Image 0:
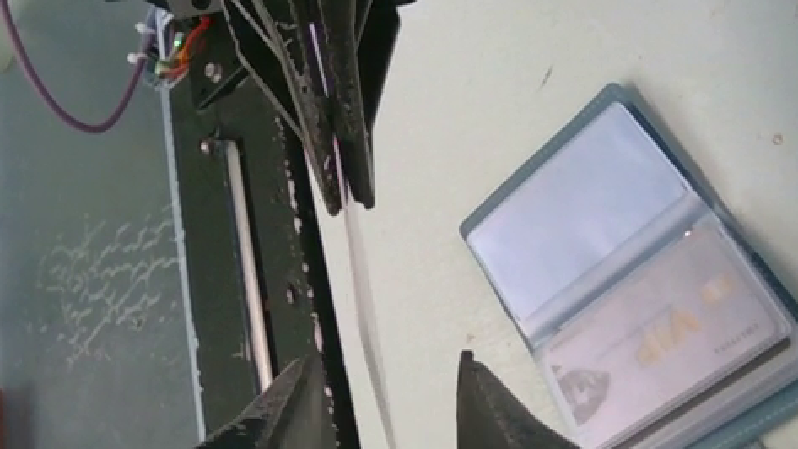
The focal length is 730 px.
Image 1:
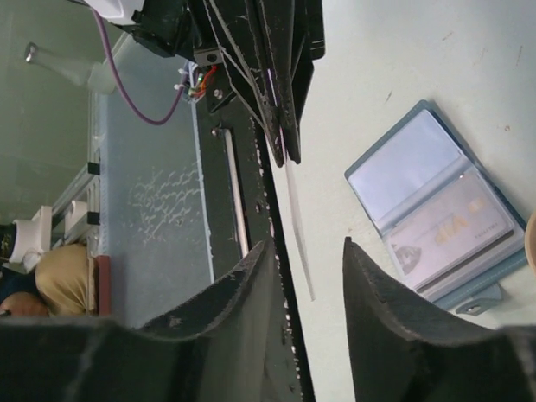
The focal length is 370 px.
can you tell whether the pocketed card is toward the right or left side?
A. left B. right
B.
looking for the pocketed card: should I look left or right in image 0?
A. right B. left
A.
